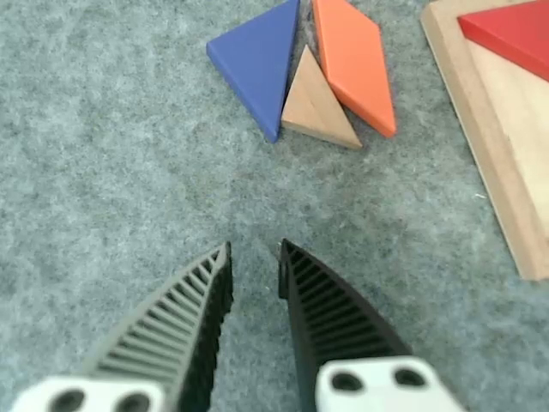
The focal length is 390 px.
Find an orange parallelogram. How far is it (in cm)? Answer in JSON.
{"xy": [353, 64], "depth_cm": 15.7}
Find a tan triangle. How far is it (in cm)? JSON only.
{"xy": [313, 107], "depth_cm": 15.1}
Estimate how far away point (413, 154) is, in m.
0.161
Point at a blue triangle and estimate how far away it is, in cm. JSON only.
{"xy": [258, 59], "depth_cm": 15.7}
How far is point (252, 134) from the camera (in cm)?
16.1
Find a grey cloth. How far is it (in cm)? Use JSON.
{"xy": [104, 171], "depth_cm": 15.6}
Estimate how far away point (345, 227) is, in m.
0.153
